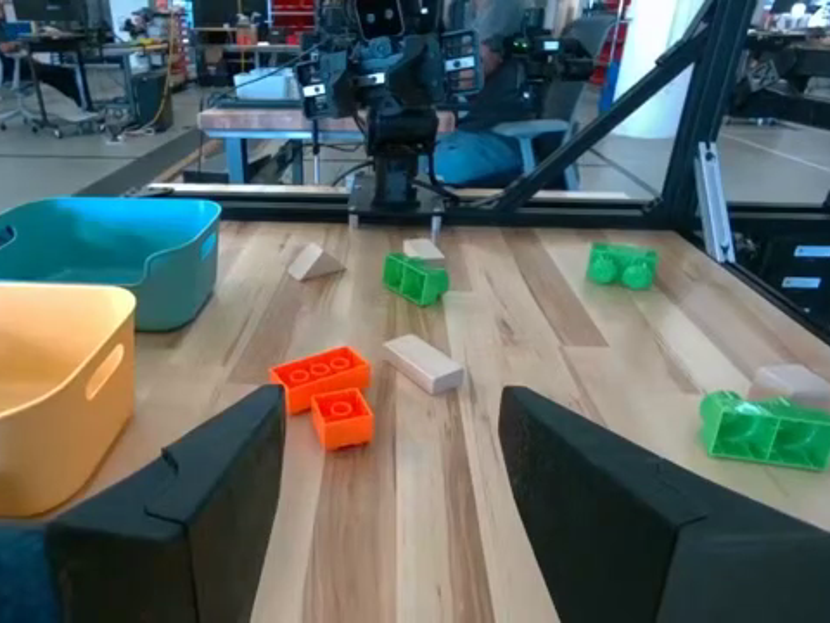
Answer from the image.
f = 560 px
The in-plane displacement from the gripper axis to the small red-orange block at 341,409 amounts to 18 mm to the left and 123 mm down.
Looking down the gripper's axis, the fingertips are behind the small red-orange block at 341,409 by 222 mm.
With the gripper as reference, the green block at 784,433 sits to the right.
